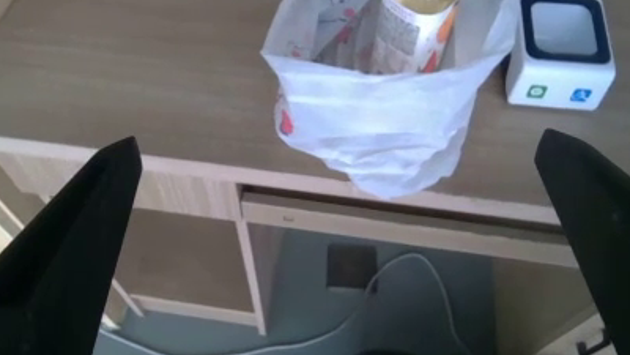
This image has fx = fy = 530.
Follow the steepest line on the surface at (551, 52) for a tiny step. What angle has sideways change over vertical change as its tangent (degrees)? 86°
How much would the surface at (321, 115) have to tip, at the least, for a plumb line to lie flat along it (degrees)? 5°
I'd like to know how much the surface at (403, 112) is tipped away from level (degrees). 79°
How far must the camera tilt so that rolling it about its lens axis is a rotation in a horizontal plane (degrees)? 33°
